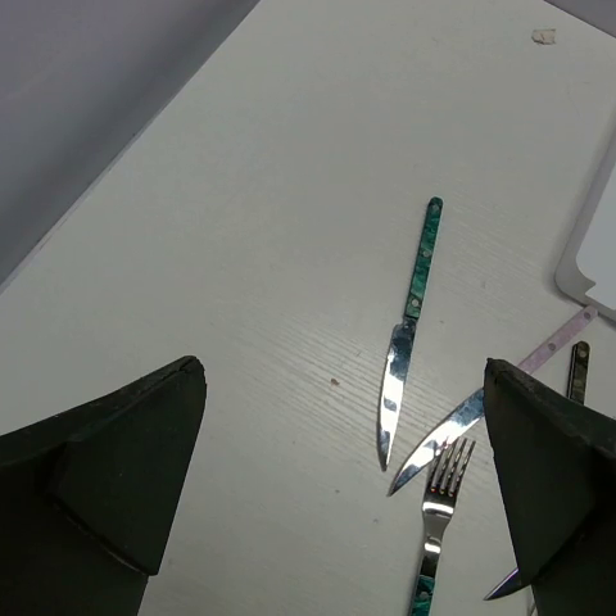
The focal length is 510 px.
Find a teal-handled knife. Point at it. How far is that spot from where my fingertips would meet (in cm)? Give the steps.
Where the fingertips would meet: pixel (341, 369), depth ≈ 14.9 cm
Teal-handled knife: pixel (402, 340), depth ≈ 40.2 cm
Forward = object depth − fingertip depth = 40.2 − 14.9 = 25.3 cm
Right of the fingertips ≈ 3.9 cm
Down from the fingertips ≈ 0.5 cm
Straight-line distance = √(forward² + right² + down²) = √(25.3² + 3.9² + 0.5²) = 25.6 cm
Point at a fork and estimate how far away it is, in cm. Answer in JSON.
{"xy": [448, 469], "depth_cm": 37.5}
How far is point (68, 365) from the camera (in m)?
0.365
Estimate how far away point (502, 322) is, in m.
0.422
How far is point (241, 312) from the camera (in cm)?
39.5
